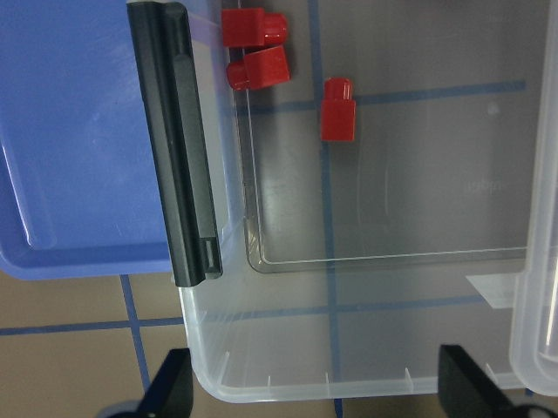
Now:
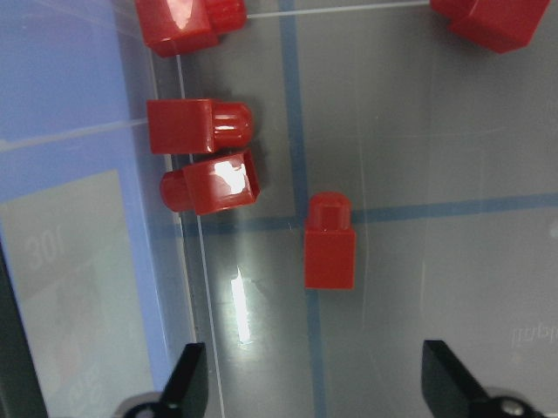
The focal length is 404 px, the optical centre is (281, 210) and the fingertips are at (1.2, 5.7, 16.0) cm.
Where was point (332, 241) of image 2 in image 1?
[340, 107]
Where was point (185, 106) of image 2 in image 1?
[245, 13]
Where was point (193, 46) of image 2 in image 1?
out of view
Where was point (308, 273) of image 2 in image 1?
[323, 129]
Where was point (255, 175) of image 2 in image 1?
[289, 65]
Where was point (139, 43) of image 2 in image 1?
out of view
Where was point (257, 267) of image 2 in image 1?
[287, 136]
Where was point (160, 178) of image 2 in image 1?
[226, 67]
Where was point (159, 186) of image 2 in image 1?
[224, 72]
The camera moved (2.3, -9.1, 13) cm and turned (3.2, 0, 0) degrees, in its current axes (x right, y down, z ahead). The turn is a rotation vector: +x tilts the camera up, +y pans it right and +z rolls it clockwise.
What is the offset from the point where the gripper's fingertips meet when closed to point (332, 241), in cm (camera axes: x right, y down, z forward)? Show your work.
Match in image 1: (340, 107)
Lens distortion: small
With the camera's turn undone = (340, 107) rotated by (-3.2, 0, 0) degrees = (339, 131)
Disparity in y = 131 - 241 = -110 px
Pixels from centre = 131 - 210 = -79 px
Depth = (focal length * move down - pixels from centre * move ahead) / disparity = (404 * (-9.1) - (-79) * 13) / (-110) = (-3676.4 - (-1027)) / (-110) = -2649.4 / (-110) = 24.1 cm
Right of the camera = (x - centre x) * depth / focal length = (332 - 281) * 24.1 / 404 = 3.0 cm
Down from the camera = (y - centre y) * depth / focal length = (241 - 210) * 24.1 / 404 = 1.8 cm
From the fingertips = (right, down, depth) - fingertips = (3.0, 1.8, 24.1) - (1.2, 5.7, 16.0) = (1.8, -3.9, 8.1) cm
Between the fingers? no
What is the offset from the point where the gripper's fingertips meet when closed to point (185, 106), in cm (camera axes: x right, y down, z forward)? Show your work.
Match in image 1: (245, 13)
Lens distortion: small
With the camera's turn undone = (245, 13) rotated by (-3.2, 0, 0) degrees = (246, 40)
Disparity in y = 40 - 106 = -66 px
Pixels from centre = 40 - 210 = -170 px
Depth = (focal length * move down - pixels from centre * move ahead) / disparity = (404 * (-9.1) - (-170) * 13) / (-66) = (-3676.4 - (-2210)) / (-66) = -1466.4 / (-66) = 22.2 cm
Right of the camera = (x - centre x) * depth / focal length = (185 - 281) * 22.2 / 404 = -5.3 cm
Down from the camera = (y - centre y) * depth / focal length = (106 - 210) * 22.2 / 404 = -5.7 cm
From the fingertips = (right, down, depth) - fingertips = (-5.3, -5.7, 22.2) - (1.2, 5.7, 16.0) = (-6.5, -11.4, 6.2) cm
Between the fingers? no
